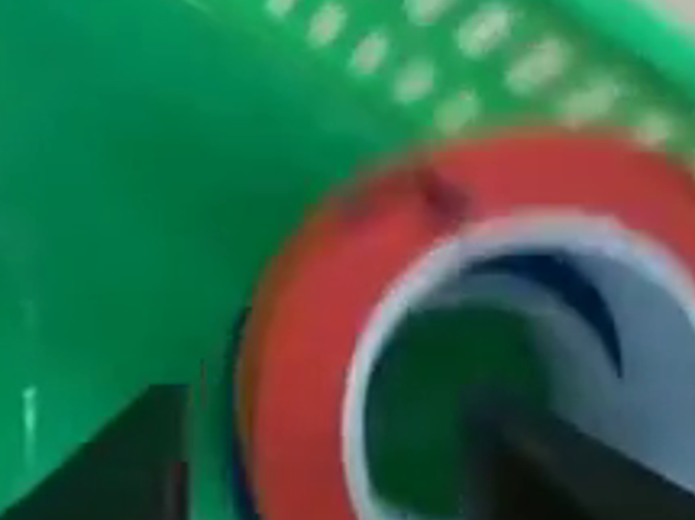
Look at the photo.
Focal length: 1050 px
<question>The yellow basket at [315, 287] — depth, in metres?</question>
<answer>no yellow basket in view</answer>
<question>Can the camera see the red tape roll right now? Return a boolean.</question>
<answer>true</answer>
